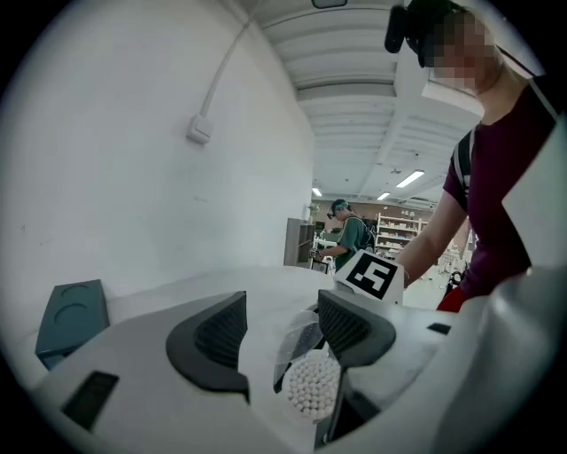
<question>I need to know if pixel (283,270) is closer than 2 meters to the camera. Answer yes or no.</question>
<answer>yes</answer>
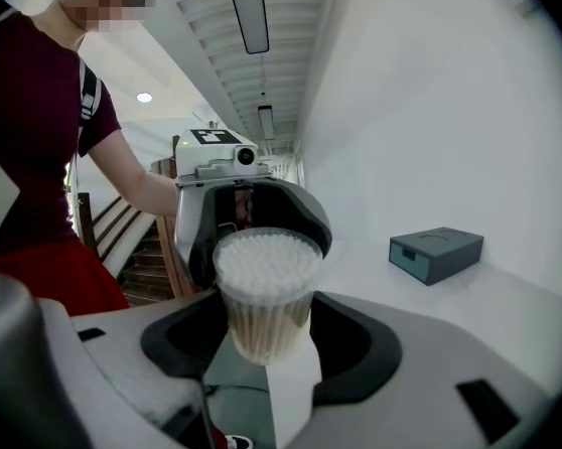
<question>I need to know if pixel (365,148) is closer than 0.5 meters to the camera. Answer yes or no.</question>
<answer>no</answer>
